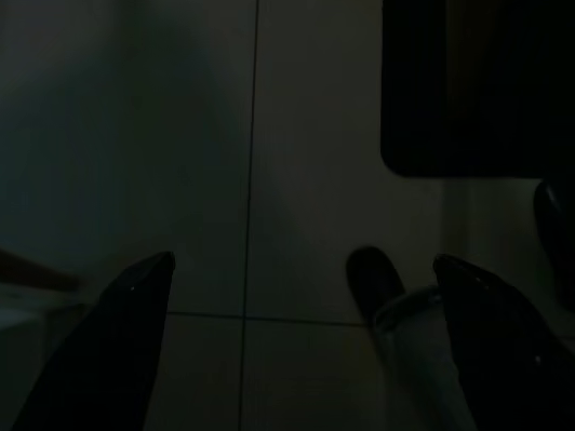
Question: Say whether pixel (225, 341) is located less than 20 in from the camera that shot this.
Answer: Nope.

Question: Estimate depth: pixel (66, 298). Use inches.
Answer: 26.7 in.

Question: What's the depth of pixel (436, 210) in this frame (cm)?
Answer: 63.6 cm.

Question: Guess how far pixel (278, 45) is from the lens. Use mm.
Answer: 669 mm.

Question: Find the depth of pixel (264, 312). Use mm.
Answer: 649 mm.

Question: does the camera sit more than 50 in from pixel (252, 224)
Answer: Nope.

